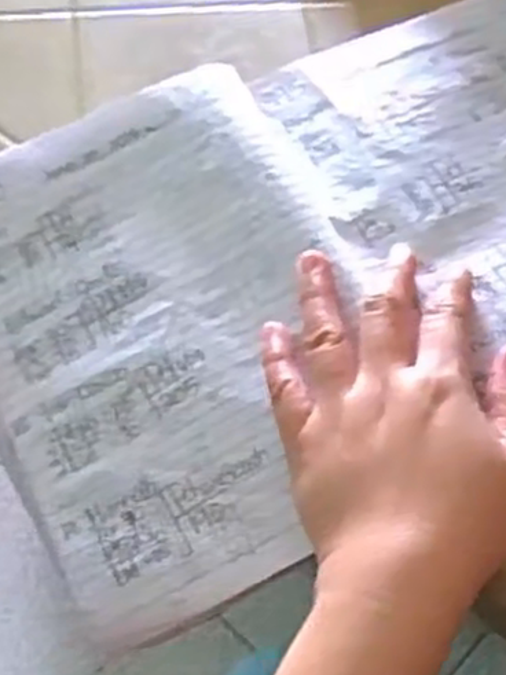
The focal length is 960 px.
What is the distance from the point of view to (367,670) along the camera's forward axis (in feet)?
1.08

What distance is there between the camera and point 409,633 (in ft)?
1.09

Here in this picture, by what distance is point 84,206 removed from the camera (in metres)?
0.49

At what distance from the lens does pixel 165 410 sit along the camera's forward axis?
434 millimetres

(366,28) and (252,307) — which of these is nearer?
(252,307)

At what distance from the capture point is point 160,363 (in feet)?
1.45

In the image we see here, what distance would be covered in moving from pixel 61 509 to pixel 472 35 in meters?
0.32

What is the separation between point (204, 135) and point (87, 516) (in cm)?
19.1

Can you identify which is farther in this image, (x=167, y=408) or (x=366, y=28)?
(x=366, y=28)

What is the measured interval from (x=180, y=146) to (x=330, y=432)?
0.586 ft

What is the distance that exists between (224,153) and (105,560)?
0.20m

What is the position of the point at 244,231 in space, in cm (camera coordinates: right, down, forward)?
(-0.3, -4.8, 46.0)

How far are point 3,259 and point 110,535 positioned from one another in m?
0.15

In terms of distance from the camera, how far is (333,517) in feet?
1.19

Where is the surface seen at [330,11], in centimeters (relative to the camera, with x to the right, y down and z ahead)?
(4.6, -18.2, 56.3)

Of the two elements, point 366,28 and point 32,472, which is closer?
point 32,472

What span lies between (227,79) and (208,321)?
137 millimetres

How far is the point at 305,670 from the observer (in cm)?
33.4

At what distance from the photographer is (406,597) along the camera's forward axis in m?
0.34

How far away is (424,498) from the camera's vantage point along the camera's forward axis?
13.70 inches

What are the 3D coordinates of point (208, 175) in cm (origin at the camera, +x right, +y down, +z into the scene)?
(-2.0, -7.6, 47.7)
